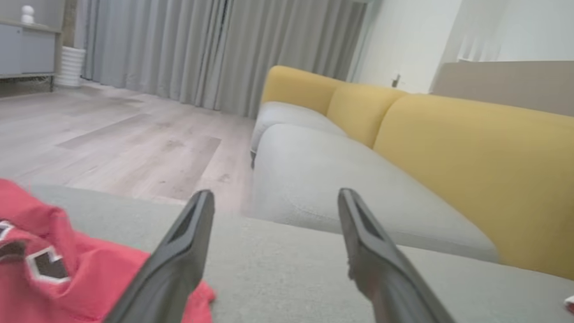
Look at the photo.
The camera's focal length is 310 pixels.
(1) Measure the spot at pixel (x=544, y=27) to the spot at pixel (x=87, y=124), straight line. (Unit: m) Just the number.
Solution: 2.56
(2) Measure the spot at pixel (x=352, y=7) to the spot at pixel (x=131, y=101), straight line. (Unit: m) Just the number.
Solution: 2.56
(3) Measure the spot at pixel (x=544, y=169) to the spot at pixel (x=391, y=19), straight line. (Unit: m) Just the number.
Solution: 2.42
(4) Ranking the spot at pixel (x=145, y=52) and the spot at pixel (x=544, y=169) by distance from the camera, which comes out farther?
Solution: spot at pixel (x=145, y=52)
